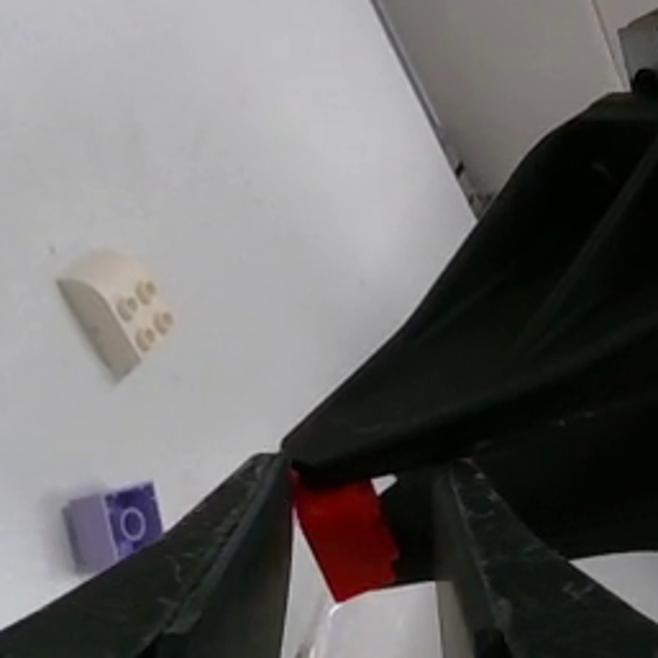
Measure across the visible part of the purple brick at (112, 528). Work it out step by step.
True size ≈ 3.7 cm
Edge pixels: (73, 539), (160, 517)
Apparent size = √((160 - 73)² + (539 - 517)²) = 90 px
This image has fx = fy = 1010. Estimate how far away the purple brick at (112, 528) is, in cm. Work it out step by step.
Distance = focal length · true size / apparent size = 1010 · 3.7 / 90 = 41.5 cm
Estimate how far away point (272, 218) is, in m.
0.596
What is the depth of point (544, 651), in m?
0.076
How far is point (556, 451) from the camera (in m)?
0.155
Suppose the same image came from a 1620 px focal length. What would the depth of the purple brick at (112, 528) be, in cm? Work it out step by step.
Distance = focal length · true size / apparent size = 1620 · 3.7 / 90 = 66.6 cm
